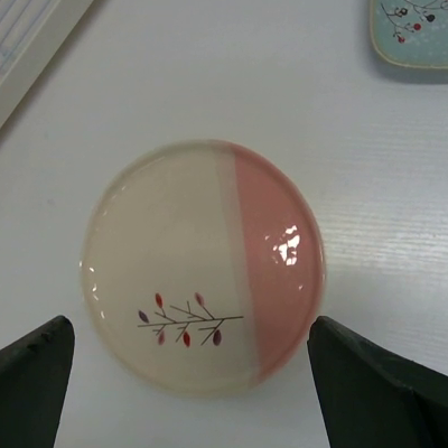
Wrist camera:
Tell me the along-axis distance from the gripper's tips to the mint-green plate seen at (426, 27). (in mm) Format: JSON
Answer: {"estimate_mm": 248}
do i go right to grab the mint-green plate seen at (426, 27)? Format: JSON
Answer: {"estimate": true}
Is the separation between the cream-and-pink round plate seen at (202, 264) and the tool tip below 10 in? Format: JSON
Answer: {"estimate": true}
